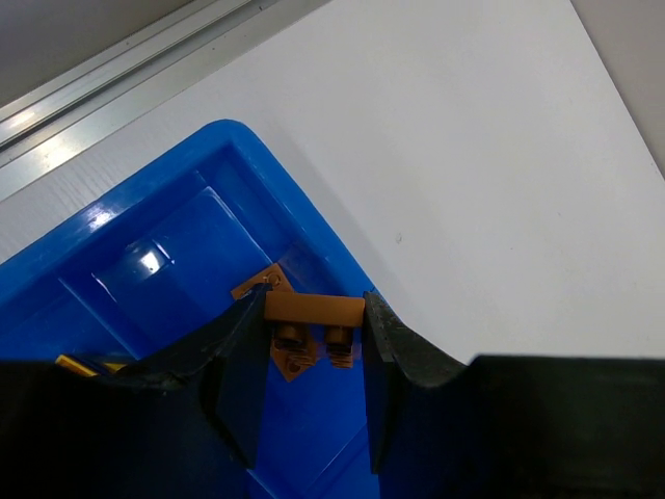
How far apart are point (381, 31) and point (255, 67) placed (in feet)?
0.328

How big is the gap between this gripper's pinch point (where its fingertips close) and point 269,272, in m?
0.090

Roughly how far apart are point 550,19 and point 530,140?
118 millimetres

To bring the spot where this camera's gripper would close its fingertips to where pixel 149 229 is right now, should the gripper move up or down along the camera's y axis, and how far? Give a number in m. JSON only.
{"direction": "up", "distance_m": 0.029}

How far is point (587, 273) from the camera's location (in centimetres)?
35.7

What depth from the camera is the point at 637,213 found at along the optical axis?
39.0 cm

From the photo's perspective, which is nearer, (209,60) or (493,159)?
(209,60)

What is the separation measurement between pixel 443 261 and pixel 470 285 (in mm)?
30

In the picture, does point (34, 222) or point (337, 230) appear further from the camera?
point (337, 230)

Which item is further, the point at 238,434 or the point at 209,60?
the point at 209,60

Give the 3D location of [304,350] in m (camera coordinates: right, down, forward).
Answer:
(-0.010, 0.035, 0.149)

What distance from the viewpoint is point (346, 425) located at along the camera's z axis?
0.844 feet

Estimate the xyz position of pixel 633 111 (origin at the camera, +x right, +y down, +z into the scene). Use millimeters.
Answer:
(298, -140, 400)

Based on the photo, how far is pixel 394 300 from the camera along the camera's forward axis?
0.280 metres

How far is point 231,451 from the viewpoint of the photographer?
3.56 inches

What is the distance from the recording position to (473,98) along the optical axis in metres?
0.317

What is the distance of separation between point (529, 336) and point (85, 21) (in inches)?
14.51

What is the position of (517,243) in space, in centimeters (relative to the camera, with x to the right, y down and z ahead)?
(14.9, -0.8, 32.7)

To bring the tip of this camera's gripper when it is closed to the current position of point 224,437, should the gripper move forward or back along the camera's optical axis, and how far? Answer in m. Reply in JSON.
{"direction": "back", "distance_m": 0.064}

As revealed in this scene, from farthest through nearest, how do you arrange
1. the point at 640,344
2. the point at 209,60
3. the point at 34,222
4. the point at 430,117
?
the point at 640,344 → the point at 430,117 → the point at 209,60 → the point at 34,222

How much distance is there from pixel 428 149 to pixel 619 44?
0.794ft

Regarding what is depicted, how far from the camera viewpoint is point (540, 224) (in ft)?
1.108

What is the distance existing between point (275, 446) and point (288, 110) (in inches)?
8.07

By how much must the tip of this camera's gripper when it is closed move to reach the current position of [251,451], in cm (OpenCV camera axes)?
(-1.7, 3.9, -3.5)

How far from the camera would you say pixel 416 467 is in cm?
6.1

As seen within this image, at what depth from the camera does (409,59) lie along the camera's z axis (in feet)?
0.973

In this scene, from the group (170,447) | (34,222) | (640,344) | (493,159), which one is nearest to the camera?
(170,447)
